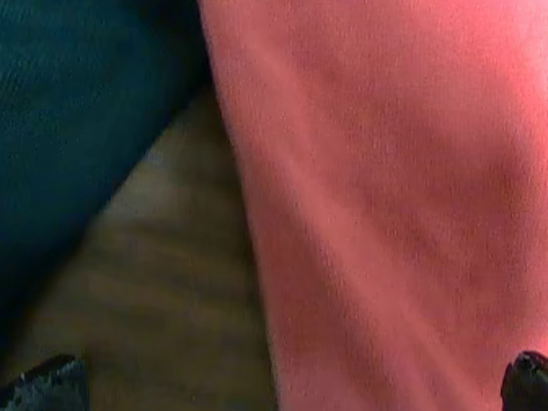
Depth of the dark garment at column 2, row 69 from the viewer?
Its depth is about 9.6 cm.
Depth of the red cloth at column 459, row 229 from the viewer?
Its depth is about 11.4 cm.
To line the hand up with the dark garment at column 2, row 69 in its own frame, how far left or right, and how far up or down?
In the tool frame, pointing the fingers straight at the dark garment at column 2, row 69 calls for a shift of 5.3 cm to the left and 5.0 cm up.
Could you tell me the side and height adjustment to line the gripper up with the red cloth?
Slide 3.6 cm to the right and 1.5 cm up.
